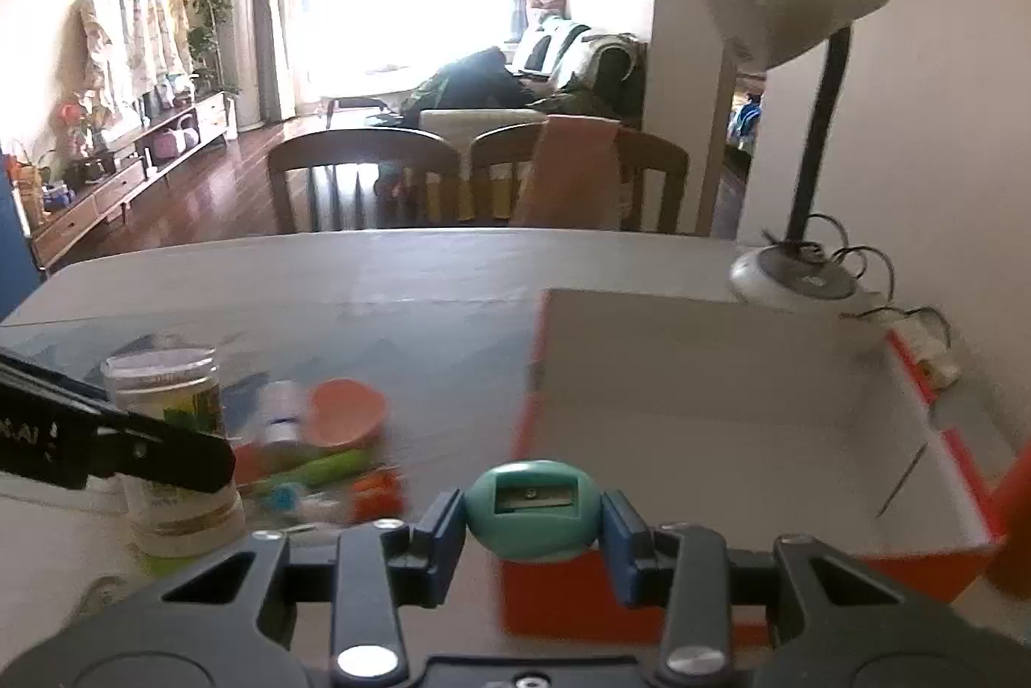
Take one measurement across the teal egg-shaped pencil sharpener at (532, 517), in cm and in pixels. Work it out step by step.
Actual size: about 2.5 cm
Endpoints: (532, 461), (532, 560)
Apparent size = 560 - 461 = 99 px
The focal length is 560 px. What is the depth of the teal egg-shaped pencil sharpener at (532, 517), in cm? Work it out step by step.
Depth = focal length * actual size / apparent size = 560 * 2.5 / 99 = 14.1 cm
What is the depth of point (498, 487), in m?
0.136
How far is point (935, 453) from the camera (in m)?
0.282
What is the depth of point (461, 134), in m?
1.749
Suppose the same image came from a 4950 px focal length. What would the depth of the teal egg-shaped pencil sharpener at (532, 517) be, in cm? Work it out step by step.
Depth = focal length * actual size / apparent size = 4950 * 2.5 / 99 = 125.0 cm
